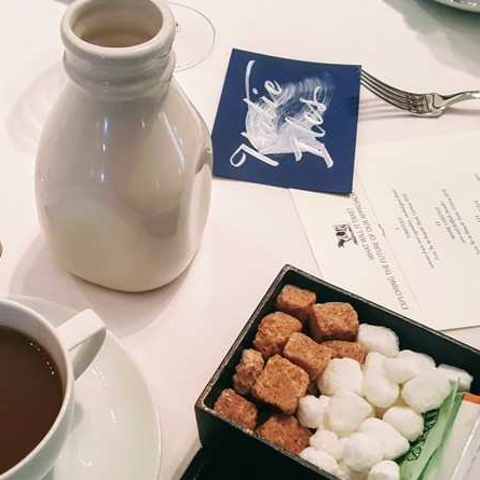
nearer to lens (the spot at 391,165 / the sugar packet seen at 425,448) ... sugar packet seen at 425,448
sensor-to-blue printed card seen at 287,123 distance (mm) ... 612
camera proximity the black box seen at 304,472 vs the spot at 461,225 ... black box seen at 304,472
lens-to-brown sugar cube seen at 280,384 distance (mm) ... 451
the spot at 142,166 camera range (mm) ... 452
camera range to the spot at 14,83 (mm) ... 643
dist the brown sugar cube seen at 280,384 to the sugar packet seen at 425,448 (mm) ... 67
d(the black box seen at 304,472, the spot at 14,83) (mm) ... 337
